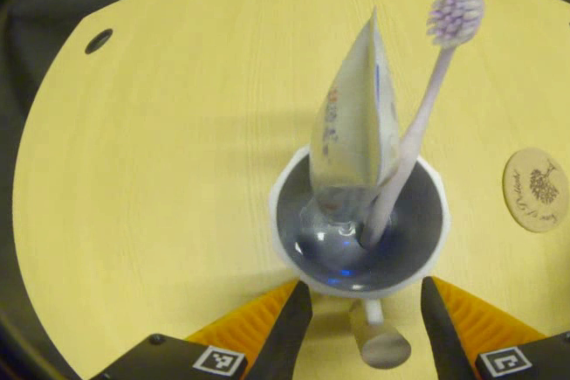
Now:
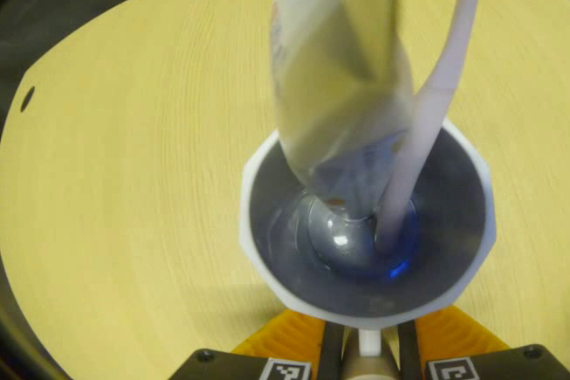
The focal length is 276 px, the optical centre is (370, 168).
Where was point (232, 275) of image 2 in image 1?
[472, 221]
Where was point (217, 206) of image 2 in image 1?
[459, 167]
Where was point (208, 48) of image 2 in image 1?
[405, 37]
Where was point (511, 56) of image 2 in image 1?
out of view
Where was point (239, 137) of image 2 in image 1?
[466, 117]
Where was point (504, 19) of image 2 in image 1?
out of view
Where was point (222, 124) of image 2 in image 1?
[449, 105]
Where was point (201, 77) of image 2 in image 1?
[412, 61]
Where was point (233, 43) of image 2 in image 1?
[429, 40]
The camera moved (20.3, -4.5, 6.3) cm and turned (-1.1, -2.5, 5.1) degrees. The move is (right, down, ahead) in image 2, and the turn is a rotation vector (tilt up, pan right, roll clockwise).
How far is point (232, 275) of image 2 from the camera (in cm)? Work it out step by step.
Match in image 1: (472, 221)
Lens distortion: too large to triangulate
Estimated depth ≈ 16.5 cm
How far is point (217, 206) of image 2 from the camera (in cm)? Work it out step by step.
Match in image 1: (459, 167)
Lens distortion: too large to triangulate
Estimated depth ≈ 17.8 cm
